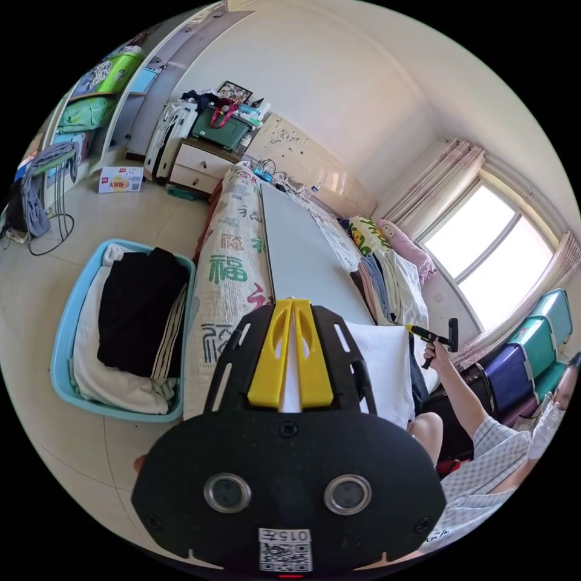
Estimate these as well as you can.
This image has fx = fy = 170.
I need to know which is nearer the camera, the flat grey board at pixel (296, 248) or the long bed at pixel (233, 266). the long bed
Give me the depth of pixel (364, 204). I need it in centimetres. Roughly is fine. 268 cm from the camera.
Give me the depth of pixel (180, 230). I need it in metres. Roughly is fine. It's about 1.16 m away.
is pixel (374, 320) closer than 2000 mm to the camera yes
